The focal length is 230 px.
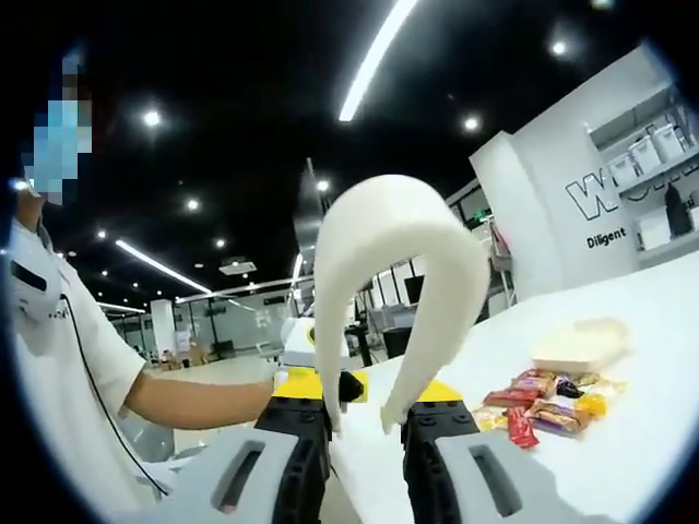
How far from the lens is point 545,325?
497 mm

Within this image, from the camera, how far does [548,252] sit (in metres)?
1.914

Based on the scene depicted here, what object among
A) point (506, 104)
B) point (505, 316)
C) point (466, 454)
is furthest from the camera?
point (506, 104)

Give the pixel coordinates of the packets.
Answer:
(546, 399)

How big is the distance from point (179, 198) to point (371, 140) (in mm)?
2713

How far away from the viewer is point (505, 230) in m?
2.427

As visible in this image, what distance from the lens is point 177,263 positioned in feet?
12.597

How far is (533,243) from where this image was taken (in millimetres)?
2082

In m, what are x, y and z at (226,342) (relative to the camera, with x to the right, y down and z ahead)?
(-3.038, 1.526, 4.338)

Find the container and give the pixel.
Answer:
(579, 344)

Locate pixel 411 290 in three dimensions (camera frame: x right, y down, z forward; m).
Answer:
(0.649, 0.229, 3.047)

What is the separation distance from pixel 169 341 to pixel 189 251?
2551 millimetres

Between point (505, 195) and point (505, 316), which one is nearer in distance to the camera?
point (505, 316)

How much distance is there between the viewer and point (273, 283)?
4677 mm

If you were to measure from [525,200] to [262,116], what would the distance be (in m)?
2.973

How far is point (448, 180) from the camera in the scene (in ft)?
11.885

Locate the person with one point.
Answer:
(55,360)

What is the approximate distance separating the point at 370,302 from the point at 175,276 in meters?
4.776

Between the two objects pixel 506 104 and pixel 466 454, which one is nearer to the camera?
pixel 466 454

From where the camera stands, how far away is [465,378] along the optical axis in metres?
0.390

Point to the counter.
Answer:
(644, 448)
